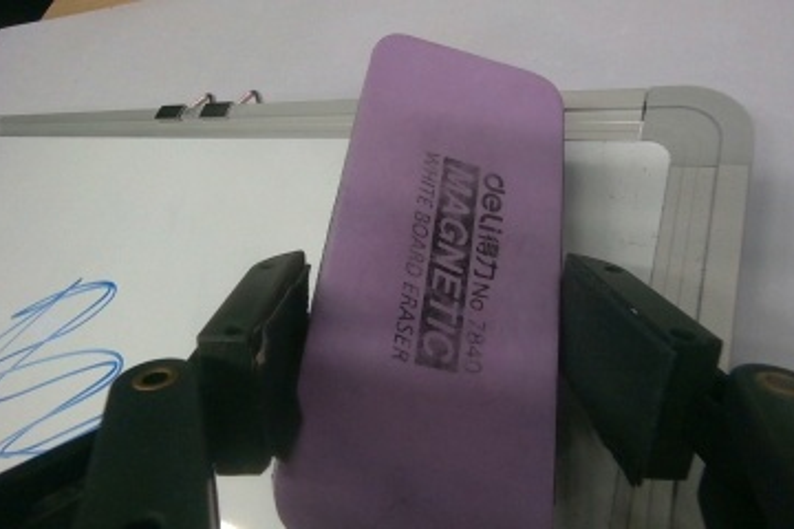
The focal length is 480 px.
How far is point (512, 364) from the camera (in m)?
0.086
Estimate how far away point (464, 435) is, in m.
0.081
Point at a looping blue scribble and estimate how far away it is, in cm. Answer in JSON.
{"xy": [7, 358], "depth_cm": 21.5}
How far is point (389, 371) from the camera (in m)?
0.084
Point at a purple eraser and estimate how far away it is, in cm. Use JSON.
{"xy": [422, 452], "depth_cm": 8.0}
